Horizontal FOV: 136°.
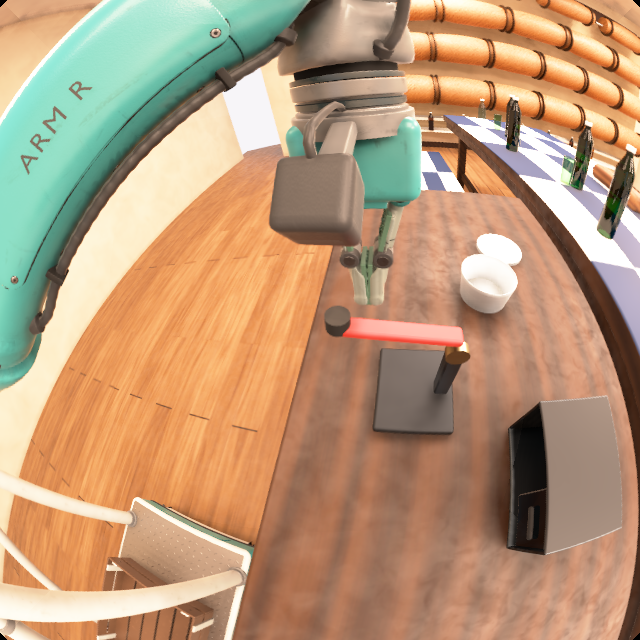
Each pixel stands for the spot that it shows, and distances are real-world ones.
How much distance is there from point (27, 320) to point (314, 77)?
18.2cm

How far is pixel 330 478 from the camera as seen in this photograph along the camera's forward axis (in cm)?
30.5

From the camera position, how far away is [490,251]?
507 mm

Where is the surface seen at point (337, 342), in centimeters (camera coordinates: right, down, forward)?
(2.9, 3.7, 44.1)

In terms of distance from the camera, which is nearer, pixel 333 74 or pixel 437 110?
pixel 333 74

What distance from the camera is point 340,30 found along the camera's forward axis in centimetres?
6.4

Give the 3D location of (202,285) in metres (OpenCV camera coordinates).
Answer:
(-0.919, -0.270, 1.963)

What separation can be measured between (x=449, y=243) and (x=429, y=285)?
0.521 feet

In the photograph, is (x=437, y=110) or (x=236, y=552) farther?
(x=437, y=110)

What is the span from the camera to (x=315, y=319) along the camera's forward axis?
0.482 meters

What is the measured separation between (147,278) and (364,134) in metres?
2.787

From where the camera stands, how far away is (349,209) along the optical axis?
0.065 m

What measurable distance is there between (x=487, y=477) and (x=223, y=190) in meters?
4.121

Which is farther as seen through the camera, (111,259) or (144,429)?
(111,259)

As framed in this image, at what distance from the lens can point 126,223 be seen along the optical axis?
240.0 cm

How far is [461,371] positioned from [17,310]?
0.468m

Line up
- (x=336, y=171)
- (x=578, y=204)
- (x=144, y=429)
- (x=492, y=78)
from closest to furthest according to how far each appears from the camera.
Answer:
(x=336, y=171) < (x=578, y=204) < (x=144, y=429) < (x=492, y=78)

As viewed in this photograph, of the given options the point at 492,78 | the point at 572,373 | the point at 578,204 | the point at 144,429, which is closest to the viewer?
the point at 572,373

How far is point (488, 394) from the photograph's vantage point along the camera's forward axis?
1.080 ft

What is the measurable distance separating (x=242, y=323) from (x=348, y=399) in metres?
1.345

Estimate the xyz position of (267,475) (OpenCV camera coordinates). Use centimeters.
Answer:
(-22.5, 66.6, 100.9)

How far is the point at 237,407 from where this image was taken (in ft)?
4.096

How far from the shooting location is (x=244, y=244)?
2228 mm
